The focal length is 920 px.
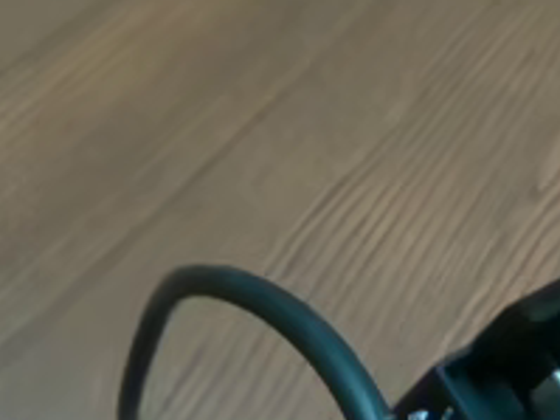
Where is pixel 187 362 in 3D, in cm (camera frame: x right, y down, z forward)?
(-5.3, 8.9, 55.8)

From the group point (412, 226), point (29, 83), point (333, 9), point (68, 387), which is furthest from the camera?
point (333, 9)

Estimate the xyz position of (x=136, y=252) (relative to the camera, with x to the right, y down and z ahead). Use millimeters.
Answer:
(-89, 26, 606)

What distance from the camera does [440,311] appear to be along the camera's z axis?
0.592 m

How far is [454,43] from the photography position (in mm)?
774

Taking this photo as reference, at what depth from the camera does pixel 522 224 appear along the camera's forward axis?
2.122 ft

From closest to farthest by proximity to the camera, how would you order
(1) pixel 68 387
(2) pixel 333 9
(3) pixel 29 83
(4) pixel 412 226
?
(1) pixel 68 387 → (4) pixel 412 226 → (3) pixel 29 83 → (2) pixel 333 9

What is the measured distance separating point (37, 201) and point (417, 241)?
25.4cm

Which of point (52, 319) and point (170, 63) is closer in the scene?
point (52, 319)

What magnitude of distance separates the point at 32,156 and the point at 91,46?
12.0 cm

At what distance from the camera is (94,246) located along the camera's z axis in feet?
1.990

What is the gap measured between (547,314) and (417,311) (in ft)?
1.503

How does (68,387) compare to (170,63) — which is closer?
(68,387)

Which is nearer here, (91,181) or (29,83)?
(91,181)

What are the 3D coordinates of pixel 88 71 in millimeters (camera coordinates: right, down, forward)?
(-142, -105, 710)

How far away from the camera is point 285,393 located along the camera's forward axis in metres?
0.548

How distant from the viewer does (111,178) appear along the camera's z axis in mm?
645

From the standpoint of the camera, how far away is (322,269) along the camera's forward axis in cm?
60.8

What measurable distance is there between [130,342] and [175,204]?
0.359 feet

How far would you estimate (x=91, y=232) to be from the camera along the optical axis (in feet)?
2.012

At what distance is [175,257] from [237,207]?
0.192 feet

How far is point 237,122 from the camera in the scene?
2.263ft
